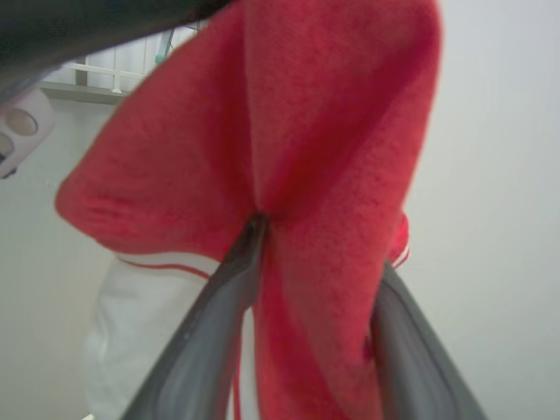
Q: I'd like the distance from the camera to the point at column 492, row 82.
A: 18.4 inches.
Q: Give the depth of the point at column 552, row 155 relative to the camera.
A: 16.7 inches.
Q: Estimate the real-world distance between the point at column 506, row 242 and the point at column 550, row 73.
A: 11.8 inches.
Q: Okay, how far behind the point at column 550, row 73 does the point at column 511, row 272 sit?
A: 3.2 inches.
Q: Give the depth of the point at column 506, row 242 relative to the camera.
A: 19.3 inches.
